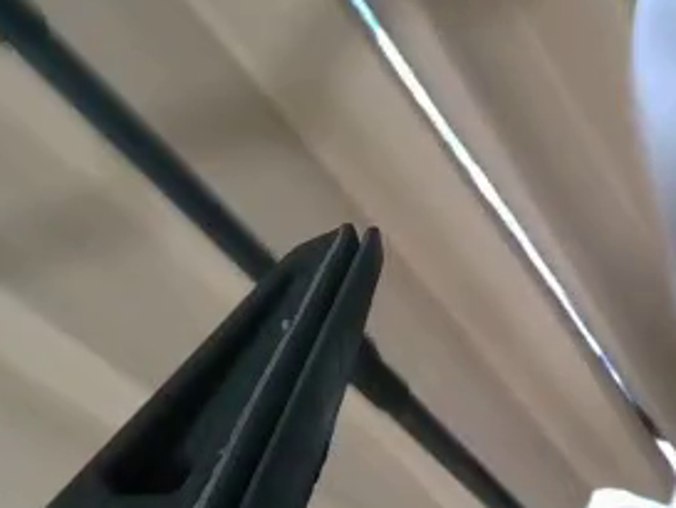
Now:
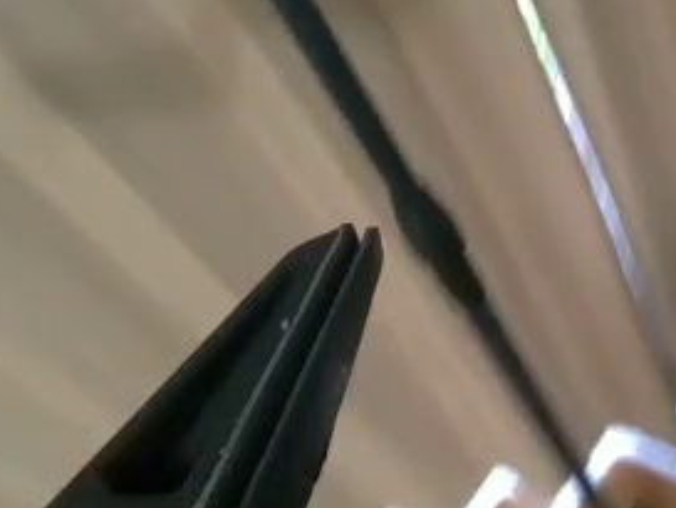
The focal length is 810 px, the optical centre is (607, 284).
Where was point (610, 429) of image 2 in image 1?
[597, 493]
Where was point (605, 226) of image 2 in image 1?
[546, 295]
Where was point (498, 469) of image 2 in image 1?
out of view
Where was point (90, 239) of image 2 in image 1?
[42, 386]
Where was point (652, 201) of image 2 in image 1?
[589, 264]
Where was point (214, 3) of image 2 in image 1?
[122, 151]
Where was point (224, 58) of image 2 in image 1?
[141, 199]
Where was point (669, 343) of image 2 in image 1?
[636, 395]
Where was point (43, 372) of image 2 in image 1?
out of view
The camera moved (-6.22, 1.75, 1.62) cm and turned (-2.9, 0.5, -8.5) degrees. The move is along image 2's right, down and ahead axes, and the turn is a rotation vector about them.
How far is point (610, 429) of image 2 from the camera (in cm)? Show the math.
Same point in image 1: (597, 493)
Lens distortion: small
Corrected for the turn = (597, 493) rotated by (2.9, -0.5, 8.5) degrees = (563, 446)
Disparity in x = 563 - 610 = -47 px
Pixels from centre = 563 - 607 = -44 px
Depth = (focal length * move right - pixels from centre * move ahead) / disparity = (810 * (-6.22) - (-44) * 1.62) / (-47) = (-5038.2 - (-71.28)) / (-47) = -4966.92 / (-47) = 105.7 cm
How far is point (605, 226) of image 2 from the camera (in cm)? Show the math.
Same point in image 1: (546, 295)
Lens distortion: small
Corrected for the turn = (546, 295) rotated by (2.9, -0.5, 8.5) degrees = (541, 244)
Disparity in x = 541 - 605 = -64 px
Pixels from centre = 541 - 607 = -66 px
Depth = (focal length * move right - pixels from centre * move ahead) / disparity = (810 * (-6.22) - (-66) * 1.62) / (-64) = (-5038.2 - (-106.92)) / (-64) = -4931.28 / (-64) = 77.1 cm
